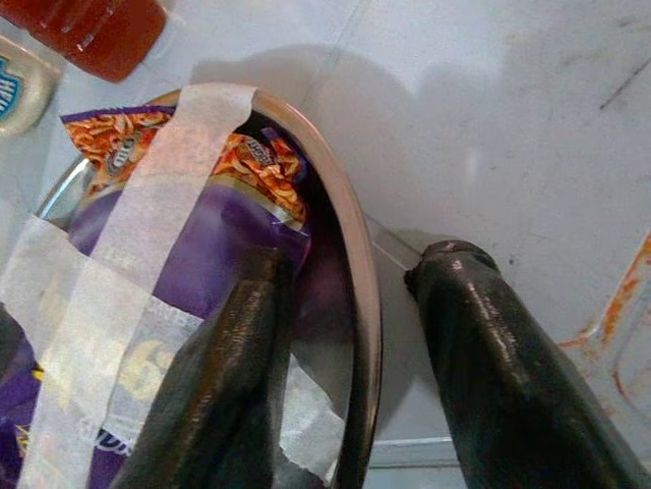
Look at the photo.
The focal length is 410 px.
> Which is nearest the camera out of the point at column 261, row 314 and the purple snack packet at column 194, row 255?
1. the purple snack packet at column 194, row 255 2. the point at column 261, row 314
2.
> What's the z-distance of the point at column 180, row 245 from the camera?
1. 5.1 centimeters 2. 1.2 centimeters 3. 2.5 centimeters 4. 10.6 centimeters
4.
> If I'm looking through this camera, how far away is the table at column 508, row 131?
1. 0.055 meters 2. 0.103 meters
2.
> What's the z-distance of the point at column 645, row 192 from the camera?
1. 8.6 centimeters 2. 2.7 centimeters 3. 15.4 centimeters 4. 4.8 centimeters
1.
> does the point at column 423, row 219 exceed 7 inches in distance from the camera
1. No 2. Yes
1.
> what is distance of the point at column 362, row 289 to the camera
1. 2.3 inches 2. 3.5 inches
2.
